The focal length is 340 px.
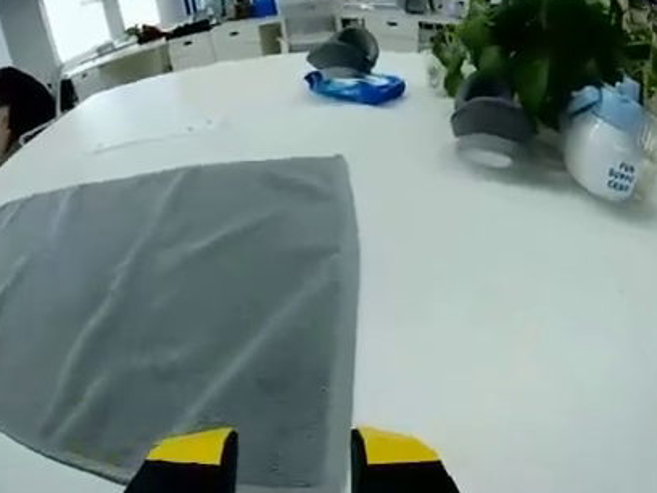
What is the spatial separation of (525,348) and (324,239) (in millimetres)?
176

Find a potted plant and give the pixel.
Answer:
[540, 33]

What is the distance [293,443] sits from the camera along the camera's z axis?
0.521ft

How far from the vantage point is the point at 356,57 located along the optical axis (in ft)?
1.61

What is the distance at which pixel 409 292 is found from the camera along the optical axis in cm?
23.6

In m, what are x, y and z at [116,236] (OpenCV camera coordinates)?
(-0.212, -0.015, 0.297)

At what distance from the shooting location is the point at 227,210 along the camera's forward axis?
0.32 m

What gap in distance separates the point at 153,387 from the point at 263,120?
0.42 metres

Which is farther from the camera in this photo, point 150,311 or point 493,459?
point 150,311

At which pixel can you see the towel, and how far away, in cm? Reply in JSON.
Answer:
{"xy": [155, 290], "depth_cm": 24.1}

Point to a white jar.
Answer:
[603,136]

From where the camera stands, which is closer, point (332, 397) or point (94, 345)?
point (332, 397)

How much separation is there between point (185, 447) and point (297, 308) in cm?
15.2

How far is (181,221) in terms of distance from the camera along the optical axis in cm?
30.5

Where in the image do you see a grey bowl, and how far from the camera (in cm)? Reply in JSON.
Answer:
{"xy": [345, 52], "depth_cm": 48.7}

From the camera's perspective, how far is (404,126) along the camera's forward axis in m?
0.45

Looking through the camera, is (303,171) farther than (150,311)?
Yes

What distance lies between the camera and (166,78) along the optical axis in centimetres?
88.4

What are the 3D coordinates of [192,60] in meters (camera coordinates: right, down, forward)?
(-1.049, -1.569, 2.350)

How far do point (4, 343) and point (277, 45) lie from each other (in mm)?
2843

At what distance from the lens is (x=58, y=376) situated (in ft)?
0.59
